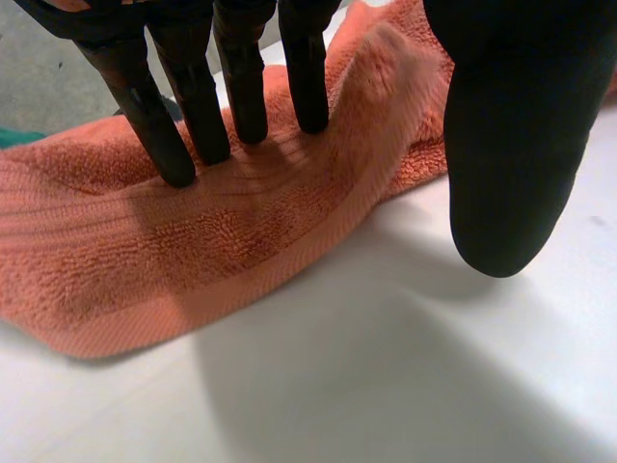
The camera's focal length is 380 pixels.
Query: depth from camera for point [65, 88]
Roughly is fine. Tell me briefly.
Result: Point [65, 88] is at a depth of 526 millimetres.
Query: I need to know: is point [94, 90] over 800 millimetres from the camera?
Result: No
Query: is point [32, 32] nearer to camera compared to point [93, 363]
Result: No
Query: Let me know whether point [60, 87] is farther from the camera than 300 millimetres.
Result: Yes
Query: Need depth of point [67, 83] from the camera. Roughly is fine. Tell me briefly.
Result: By my estimate, point [67, 83] is 525 millimetres from the camera.
